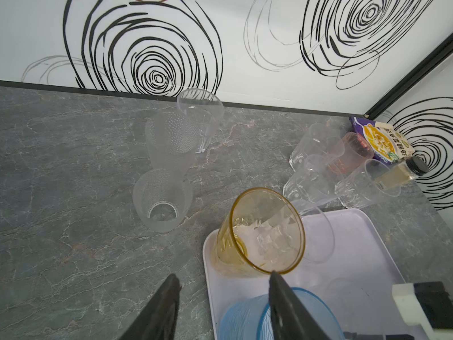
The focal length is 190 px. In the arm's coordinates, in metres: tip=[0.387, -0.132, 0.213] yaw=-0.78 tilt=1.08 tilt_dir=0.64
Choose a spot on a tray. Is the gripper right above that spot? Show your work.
Tray: at (360, 263)
Spot straight below the gripper: (179, 301)
Gap right in the image ≈ 0.338 m
Gap up in the image ≈ 0.059 m
Image right, in the arm's axes = (cos(yaw), sin(yaw)) = (cos(-0.78), sin(-0.78)) = (0.711, -0.703)
Image up, in the arm's axes = (-sin(yaw), cos(yaw)) = (0.703, 0.711)
Move = gap right × image right + gap up × image up = 0.338 × (0.711, -0.703) + 0.059 × (0.703, 0.711) = (0.282, -0.196) m
New position = tip + move = (0.387, -0.132) + (0.282, -0.196) = (0.669, -0.328) m
Length of the move = √(0.282² + (-0.196)²) = 0.343 m
Lined up (within 0.02 m)? 0.343 ≥ 0.02, so no
